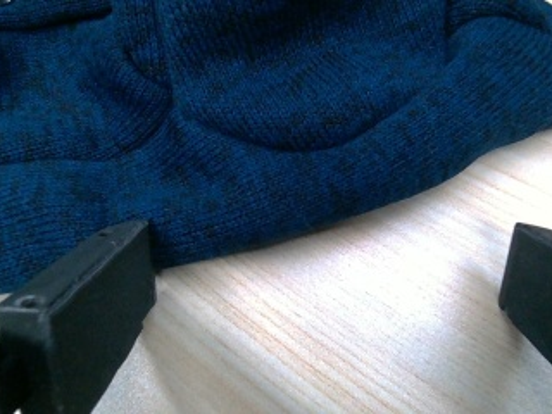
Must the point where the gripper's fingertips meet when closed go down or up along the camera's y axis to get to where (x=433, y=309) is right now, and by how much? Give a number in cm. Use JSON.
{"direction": "down", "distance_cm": 2.1}

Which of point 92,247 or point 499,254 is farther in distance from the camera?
point 499,254

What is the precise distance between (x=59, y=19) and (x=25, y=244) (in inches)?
3.37

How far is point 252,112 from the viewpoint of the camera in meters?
0.09

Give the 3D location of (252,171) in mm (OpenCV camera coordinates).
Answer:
(-5, -8, 89)

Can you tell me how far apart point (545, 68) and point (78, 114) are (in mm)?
122

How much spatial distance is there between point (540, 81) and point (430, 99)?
2.7 cm

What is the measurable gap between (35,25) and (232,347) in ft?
0.41

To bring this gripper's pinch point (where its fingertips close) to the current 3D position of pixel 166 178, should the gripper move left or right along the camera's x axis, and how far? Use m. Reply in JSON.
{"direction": "left", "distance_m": 0.040}

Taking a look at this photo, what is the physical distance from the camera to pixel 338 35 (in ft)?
0.35

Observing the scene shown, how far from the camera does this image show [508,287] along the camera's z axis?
9.1 cm

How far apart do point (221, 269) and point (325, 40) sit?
71 mm

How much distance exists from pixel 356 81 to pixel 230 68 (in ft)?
0.11

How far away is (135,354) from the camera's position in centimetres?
9.5

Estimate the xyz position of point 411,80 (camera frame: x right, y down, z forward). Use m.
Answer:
(0.035, -0.032, 0.094)

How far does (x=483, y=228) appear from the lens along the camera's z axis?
10.7 centimetres

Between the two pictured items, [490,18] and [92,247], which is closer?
[92,247]

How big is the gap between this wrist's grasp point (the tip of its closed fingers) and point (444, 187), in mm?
41

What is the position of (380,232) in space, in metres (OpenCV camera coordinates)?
(0.030, 0.007, 0.107)

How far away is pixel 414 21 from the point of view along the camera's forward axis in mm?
103

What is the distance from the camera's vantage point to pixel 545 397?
8.7cm

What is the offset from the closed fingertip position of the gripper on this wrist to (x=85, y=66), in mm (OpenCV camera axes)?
(-71, -49, 4)

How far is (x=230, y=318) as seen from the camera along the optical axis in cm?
9.8

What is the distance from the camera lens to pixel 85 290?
63mm
